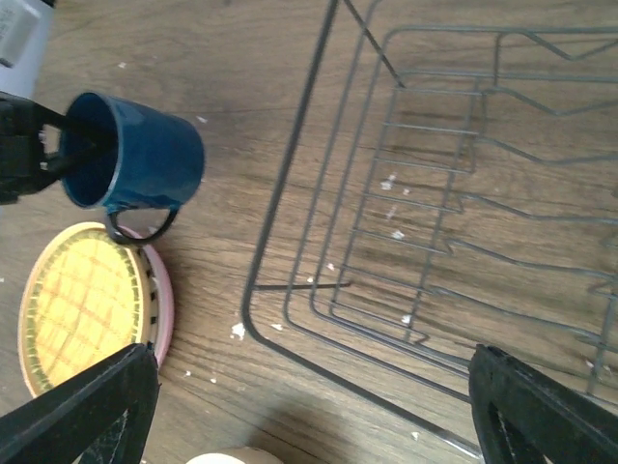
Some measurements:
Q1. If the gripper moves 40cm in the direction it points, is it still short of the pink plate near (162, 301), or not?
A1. No.

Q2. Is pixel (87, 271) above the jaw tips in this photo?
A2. Yes.

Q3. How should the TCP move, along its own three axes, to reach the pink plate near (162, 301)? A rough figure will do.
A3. Left 15cm, then down 14cm, then forward 23cm.

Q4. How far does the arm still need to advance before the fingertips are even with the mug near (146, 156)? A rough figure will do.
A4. 20cm.

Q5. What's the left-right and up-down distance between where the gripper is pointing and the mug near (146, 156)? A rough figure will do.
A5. Left 12cm, then up 0cm.

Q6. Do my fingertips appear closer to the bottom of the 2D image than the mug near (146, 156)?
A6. Yes.

